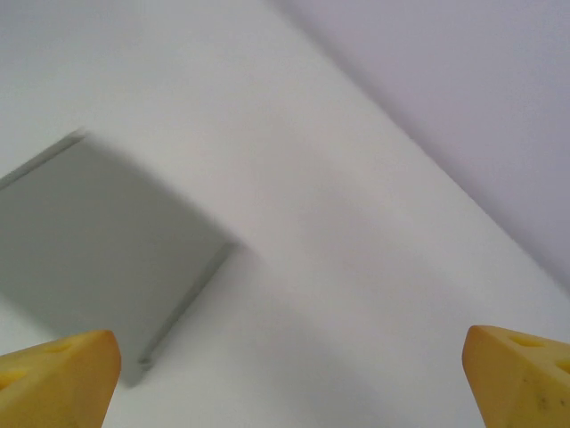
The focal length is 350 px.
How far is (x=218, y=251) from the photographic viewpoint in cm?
30.2

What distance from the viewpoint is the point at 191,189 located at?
1.045 feet

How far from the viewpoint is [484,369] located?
3.37 inches

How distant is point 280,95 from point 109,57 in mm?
188

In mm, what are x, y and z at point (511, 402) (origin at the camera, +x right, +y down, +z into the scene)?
(50, 42, 76)

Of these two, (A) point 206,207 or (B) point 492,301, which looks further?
(B) point 492,301

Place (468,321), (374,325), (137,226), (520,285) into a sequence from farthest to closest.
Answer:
1. (520,285)
2. (468,321)
3. (374,325)
4. (137,226)

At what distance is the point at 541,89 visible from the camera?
0.372m

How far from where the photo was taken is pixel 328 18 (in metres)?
0.485

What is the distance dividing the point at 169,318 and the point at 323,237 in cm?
16.6

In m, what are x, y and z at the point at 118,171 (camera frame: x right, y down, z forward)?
(-0.145, -0.036, 0.297)

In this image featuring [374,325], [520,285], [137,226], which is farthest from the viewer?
[520,285]

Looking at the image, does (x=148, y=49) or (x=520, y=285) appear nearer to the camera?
(x=148, y=49)

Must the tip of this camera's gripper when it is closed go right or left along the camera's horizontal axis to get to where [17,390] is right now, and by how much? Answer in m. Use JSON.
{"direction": "left", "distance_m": 0.051}

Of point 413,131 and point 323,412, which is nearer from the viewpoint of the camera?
point 323,412

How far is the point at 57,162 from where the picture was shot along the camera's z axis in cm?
27.9

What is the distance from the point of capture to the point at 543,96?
376mm

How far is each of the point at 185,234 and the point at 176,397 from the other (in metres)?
0.124

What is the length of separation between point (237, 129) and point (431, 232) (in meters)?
0.262

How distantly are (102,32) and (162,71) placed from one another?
2.79 inches

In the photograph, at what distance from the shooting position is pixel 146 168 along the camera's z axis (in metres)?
0.309

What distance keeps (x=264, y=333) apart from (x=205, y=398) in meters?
0.065

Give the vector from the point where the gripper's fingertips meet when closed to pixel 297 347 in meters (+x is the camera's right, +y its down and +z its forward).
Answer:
(0.008, 0.077, 0.198)

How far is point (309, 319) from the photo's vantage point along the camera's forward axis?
1.008ft

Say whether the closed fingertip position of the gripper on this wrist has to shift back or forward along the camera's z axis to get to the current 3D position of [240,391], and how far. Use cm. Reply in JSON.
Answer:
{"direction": "forward", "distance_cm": 16.4}

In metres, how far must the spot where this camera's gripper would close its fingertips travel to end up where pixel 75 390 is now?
0.051

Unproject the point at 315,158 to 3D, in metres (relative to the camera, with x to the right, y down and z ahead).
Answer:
(0.033, -0.063, 0.401)
